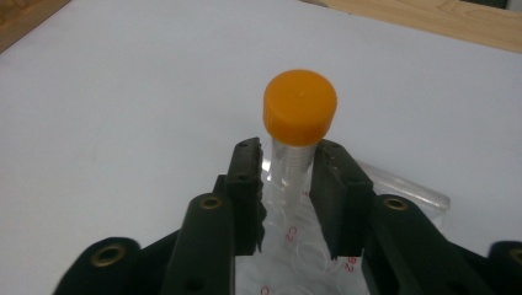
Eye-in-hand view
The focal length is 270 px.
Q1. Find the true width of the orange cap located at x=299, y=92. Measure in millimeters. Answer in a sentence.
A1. The width across the orange cap located at x=299, y=92 works out to 16 mm.

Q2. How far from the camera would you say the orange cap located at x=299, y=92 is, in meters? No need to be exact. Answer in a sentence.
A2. The orange cap located at x=299, y=92 has a depth from the camera of 0.06 m.

